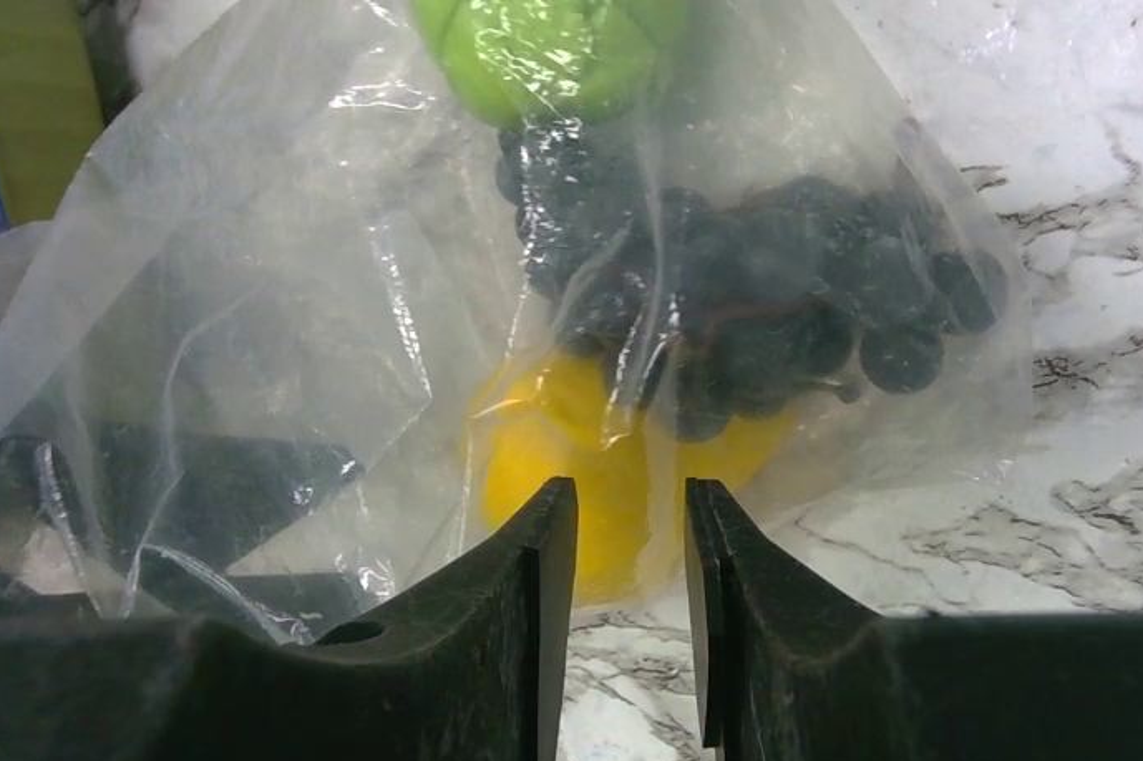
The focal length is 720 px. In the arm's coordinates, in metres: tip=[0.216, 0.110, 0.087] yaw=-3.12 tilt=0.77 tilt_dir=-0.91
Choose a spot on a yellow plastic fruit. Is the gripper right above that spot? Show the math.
Yellow plastic fruit: at (544, 435)
Going straight down, the gripper lands at: (713, 437)
Error right in the image: about -0.037 m
Error up in the image: about 0.001 m
Image right, in the arm's axes = (cos(yaw), sin(yaw)) = (cos(-3.12), sin(-3.12)) = (-1.000, -0.022)
Image up, in the arm's axes = (-sin(yaw), cos(yaw)) = (0.022, -1.000)
Move = error right * image right + error up * image up = -0.037 * (-1.000, -0.022) + 0.001 * (0.022, -1.000) = (0.037, 0.000) m
Target = tip + move = (0.216, 0.110) + (0.037, 0.000) = (0.253, 0.110) m
Length of the move = sqrt(0.037^2 + 0.000^2) = 0.037 m
Lined up (within 0.02 m)? 0.037 >= 0.02, so no
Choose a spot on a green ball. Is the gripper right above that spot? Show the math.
Green ball: at (535, 57)
Going straight down, the gripper lands at: (713, 437)
Error right in the image: about -0.032 m
Error up in the image: about 0.088 m
Image right, in the arm's axes = (cos(yaw), sin(yaw)) = (cos(-3.12), sin(-3.12)) = (-1.000, -0.022)
Image up, in the arm's axes = (-sin(yaw), cos(yaw)) = (0.022, -1.000)
Move = error right * image right + error up * image up = -0.032 * (-1.000, -0.022) + 0.088 * (0.022, -1.000) = (0.034, -0.087) m
Target = tip + move = (0.216, 0.110) + (0.034, -0.087) = (0.250, 0.023) m
Length of the move = sqrt(0.034^2 + (-0.087)^2) = 0.093 m
Lined up (within 0.02 m)? 0.093 >= 0.02, so no
